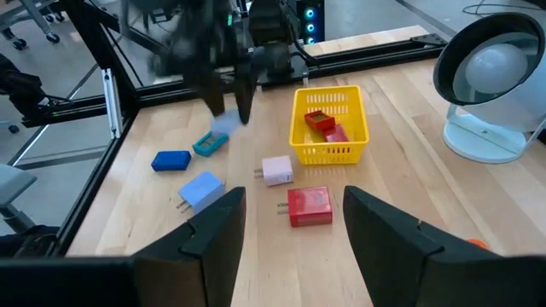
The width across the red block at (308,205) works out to 56 mm.
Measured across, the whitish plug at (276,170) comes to 43 mm.
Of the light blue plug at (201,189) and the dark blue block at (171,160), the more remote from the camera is the dark blue block.
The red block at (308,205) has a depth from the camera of 358 mm.
